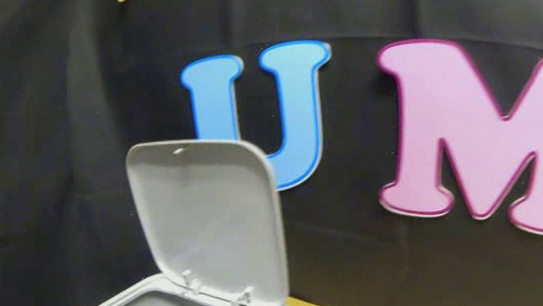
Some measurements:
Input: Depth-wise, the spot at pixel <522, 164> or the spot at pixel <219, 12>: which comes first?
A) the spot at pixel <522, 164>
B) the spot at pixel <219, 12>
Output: A) the spot at pixel <522, 164>
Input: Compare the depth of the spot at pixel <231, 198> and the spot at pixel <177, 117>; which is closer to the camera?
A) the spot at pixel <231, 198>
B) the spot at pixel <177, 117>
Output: A) the spot at pixel <231, 198>
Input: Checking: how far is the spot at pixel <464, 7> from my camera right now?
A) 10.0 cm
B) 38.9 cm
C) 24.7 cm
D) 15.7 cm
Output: B) 38.9 cm
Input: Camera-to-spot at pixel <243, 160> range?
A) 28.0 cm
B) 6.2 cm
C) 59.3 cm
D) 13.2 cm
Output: A) 28.0 cm
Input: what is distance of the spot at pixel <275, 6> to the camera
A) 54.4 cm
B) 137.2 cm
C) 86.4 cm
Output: A) 54.4 cm
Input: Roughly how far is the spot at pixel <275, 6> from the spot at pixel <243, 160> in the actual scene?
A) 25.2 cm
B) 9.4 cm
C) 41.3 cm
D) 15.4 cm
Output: C) 41.3 cm
